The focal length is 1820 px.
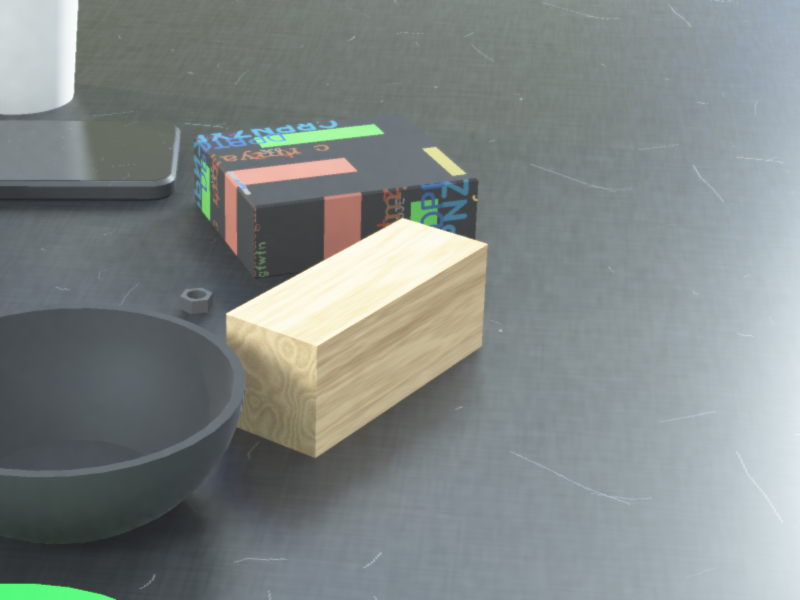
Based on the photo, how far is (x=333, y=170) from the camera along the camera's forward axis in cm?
65.6

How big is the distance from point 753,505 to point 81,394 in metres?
0.20

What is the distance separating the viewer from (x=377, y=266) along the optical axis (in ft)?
1.84

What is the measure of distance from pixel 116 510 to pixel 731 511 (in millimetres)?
172

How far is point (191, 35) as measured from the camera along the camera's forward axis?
884 mm

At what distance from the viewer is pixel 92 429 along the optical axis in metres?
0.53

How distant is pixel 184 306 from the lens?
2.005ft

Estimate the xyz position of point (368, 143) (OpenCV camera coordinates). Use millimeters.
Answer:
(-12, -59, 682)

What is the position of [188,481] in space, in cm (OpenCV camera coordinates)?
(-5.4, 4.7, 47.0)

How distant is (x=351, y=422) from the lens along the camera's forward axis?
0.54 m

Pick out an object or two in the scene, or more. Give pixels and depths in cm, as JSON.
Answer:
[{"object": "bowl", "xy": [107, 415], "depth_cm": 52.9}, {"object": "block", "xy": [357, 334], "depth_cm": 52.9}]

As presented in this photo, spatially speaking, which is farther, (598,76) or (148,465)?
(598,76)

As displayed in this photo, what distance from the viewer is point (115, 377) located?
532mm

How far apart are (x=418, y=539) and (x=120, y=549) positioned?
0.261ft

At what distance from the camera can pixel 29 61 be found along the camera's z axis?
0.77m

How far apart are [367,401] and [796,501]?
0.13 meters

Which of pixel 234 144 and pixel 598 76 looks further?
pixel 598 76

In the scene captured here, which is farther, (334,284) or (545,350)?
(545,350)
